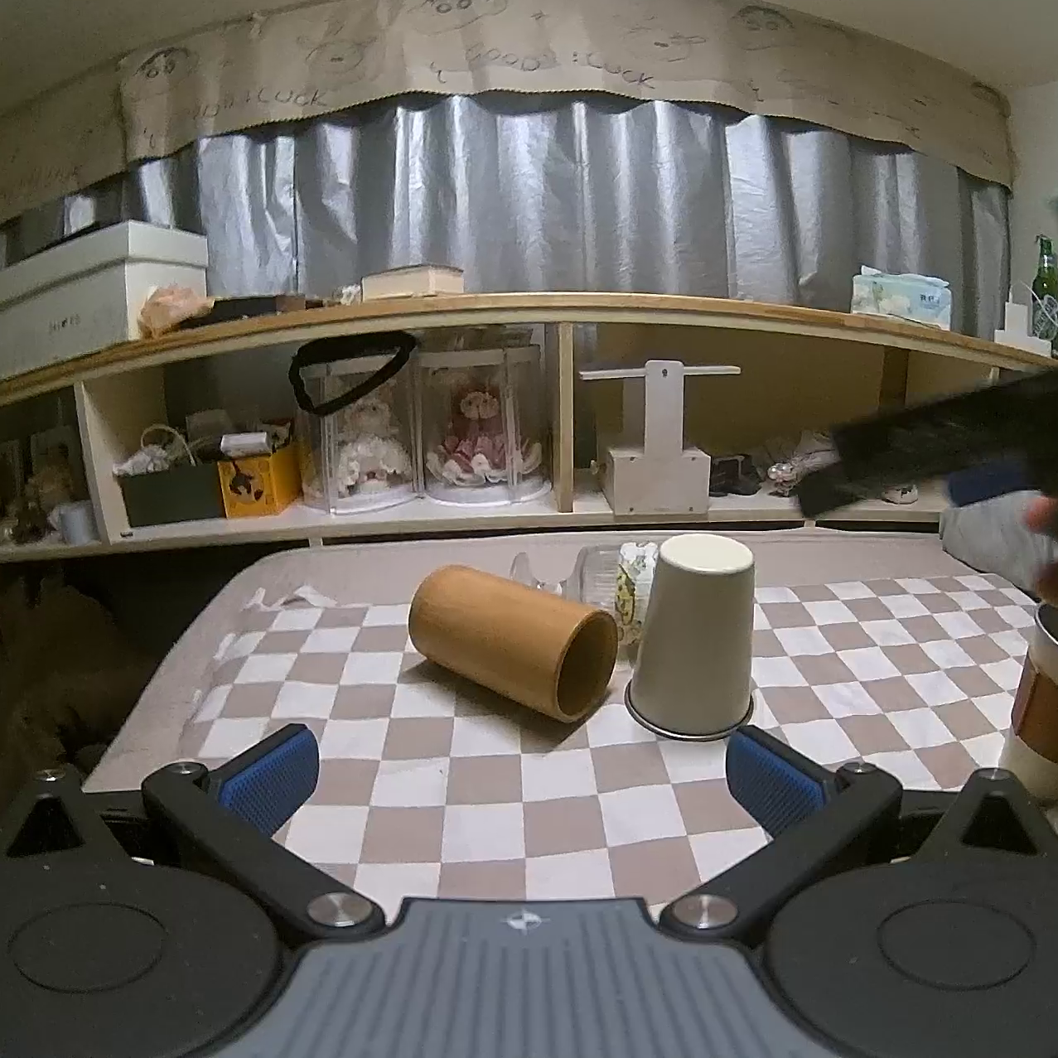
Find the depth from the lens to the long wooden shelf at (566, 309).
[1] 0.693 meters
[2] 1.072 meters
[1]

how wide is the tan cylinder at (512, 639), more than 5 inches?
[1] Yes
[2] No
[2]

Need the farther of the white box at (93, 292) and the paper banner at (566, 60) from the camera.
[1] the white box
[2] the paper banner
[2]

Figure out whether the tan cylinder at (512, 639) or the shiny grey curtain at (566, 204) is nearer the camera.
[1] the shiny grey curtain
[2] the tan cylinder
[2]

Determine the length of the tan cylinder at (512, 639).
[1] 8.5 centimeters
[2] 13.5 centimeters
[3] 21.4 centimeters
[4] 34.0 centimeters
[2]

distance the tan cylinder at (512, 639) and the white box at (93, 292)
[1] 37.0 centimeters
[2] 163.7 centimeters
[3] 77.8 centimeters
[3]

